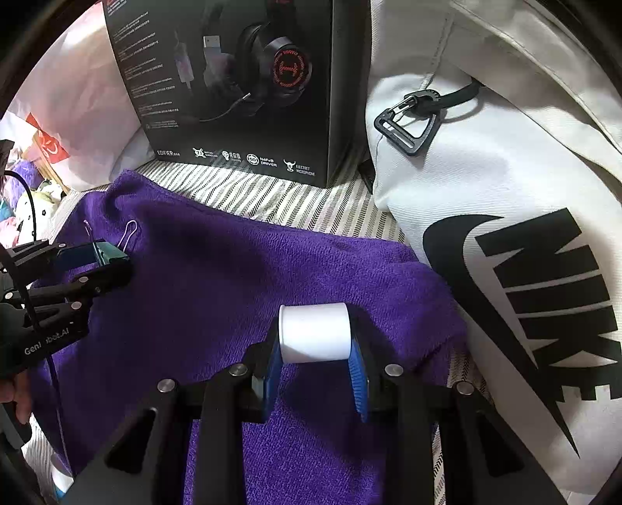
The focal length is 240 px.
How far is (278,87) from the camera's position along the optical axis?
12.0 centimetres

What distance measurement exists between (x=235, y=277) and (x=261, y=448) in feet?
0.323

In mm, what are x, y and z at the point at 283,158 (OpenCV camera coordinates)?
(-26, -83, 174)

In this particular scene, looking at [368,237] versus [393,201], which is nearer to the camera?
[393,201]

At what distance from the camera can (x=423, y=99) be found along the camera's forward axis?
0.297ft

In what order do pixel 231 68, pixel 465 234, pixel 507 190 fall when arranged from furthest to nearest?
pixel 231 68
pixel 465 234
pixel 507 190

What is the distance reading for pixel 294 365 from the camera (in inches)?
4.62

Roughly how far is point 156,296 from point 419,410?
0.529ft

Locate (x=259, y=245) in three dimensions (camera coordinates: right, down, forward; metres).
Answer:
(-0.028, -0.010, 0.118)

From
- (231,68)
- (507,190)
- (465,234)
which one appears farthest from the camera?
(231,68)

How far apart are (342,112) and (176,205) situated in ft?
0.423

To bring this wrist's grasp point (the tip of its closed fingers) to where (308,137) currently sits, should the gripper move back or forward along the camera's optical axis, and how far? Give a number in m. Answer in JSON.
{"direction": "forward", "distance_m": 0.020}

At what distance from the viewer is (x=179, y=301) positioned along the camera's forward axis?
13.5cm

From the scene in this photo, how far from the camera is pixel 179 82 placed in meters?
0.123

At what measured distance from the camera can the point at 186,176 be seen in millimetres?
204

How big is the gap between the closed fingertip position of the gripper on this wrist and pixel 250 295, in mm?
44

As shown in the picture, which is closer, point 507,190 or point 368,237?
point 507,190

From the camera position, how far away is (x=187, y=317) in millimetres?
130

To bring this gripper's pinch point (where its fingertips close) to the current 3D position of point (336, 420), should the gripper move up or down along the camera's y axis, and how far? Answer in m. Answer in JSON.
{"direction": "down", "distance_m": 0.042}

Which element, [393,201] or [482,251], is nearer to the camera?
[482,251]

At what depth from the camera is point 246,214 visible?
0.176 m

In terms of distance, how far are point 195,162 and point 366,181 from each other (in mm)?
170

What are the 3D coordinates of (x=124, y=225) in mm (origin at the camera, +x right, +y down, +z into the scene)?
(-161, -33, 152)

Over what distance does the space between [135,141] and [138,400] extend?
0.263 m

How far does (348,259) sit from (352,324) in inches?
1.18

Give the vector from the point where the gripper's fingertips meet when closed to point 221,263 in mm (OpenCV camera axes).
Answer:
(-57, -37, 5)

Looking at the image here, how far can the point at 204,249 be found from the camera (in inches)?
5.27
